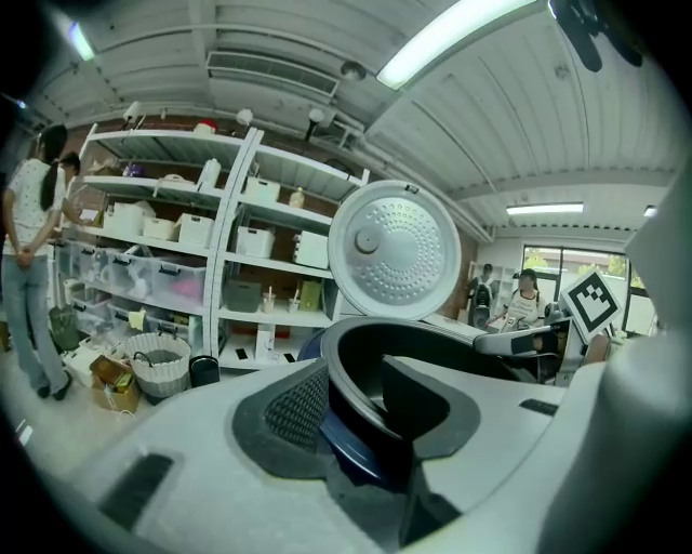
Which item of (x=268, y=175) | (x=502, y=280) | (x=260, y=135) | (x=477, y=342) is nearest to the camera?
(x=477, y=342)

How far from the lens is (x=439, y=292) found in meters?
0.298

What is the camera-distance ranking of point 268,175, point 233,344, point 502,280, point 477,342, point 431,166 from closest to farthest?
point 477,342
point 233,344
point 268,175
point 431,166
point 502,280

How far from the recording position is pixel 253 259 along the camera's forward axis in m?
1.031

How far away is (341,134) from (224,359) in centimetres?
244.8

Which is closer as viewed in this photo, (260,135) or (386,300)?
(386,300)

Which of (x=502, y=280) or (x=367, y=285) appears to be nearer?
(x=367, y=285)

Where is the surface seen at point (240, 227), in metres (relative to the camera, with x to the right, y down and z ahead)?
(-0.817, -0.374, 1.059)

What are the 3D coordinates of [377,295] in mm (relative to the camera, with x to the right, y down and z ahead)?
(49, 32, 283)

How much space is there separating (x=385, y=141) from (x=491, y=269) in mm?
2993

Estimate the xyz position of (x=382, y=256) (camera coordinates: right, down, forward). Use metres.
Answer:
(0.057, -0.037, 0.286)

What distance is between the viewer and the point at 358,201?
0.881 ft

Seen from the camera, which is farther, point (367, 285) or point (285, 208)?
point (285, 208)

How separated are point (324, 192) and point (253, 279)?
1167 millimetres

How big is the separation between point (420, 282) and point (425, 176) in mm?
2787

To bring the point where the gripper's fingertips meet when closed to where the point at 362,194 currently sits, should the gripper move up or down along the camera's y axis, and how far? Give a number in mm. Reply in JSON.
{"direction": "up", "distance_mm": 199}

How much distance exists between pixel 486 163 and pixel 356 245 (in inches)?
101.19

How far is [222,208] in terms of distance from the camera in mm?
868

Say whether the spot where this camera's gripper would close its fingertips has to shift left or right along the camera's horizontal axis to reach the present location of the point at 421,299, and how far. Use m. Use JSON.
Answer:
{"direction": "right", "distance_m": 0.128}

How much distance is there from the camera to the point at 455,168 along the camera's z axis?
6.018ft

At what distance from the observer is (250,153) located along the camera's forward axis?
884 mm

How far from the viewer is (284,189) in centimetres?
155.9

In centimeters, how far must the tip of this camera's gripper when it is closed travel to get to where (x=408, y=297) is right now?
21.0

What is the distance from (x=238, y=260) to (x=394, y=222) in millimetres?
1101

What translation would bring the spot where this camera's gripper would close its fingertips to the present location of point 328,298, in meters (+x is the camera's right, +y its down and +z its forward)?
(-0.220, 0.142, 1.445)

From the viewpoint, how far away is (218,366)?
35.61 inches

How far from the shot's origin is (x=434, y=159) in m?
1.824
